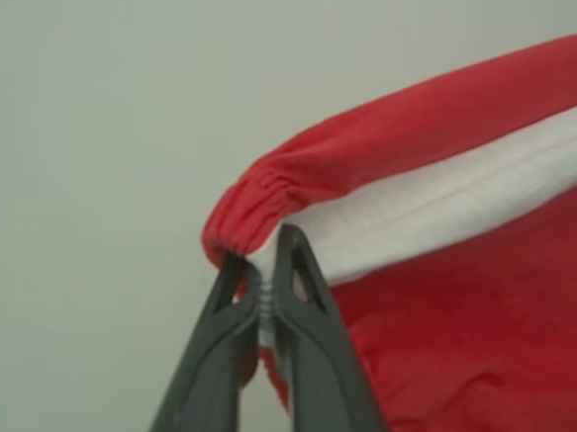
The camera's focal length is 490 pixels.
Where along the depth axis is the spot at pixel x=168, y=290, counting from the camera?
36.0 centimetres.
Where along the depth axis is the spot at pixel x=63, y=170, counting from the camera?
31.6 centimetres.
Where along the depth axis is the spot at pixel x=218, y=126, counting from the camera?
34.9 centimetres.
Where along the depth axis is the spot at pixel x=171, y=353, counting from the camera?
37.2 centimetres.
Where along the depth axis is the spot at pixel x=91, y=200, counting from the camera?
32.7 centimetres.
